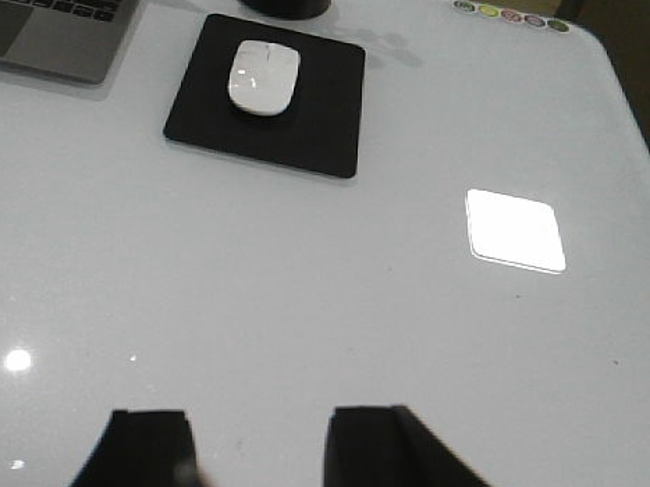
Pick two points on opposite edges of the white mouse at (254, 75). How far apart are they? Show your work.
Physical size ≈ 5.7 cm
Edges: (232, 70), (294, 86)
Size in the image = √((294 - 232)² + (86 - 70)²) = 64 px
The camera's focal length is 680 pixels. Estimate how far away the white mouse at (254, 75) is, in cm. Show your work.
Depth = focal length · physical size / size in the image = 680 · 5.7 / 64 = 60.6 cm
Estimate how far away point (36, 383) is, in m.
0.405
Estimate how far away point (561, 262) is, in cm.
54.4
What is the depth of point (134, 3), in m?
0.673
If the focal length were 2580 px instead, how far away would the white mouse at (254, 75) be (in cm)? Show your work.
Depth = focal length · physical size / size in the image = 2580 · 5.7 / 64 = 229.8 cm
